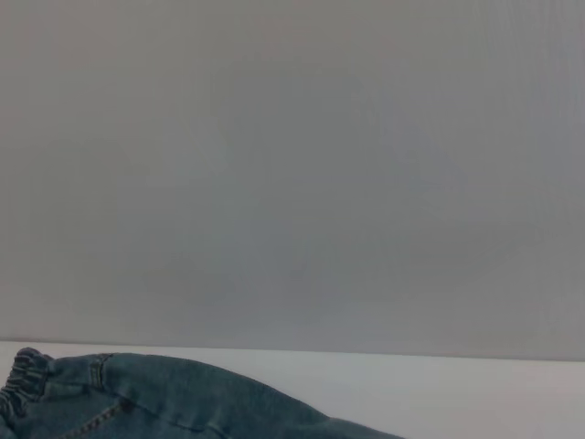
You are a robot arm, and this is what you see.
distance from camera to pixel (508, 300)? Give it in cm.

34.5 cm

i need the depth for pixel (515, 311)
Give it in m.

0.348 m

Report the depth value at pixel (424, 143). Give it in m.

0.316 m

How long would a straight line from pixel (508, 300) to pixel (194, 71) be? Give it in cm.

24.5 cm

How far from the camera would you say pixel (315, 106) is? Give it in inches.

13.1 in

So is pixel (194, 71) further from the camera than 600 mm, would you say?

No

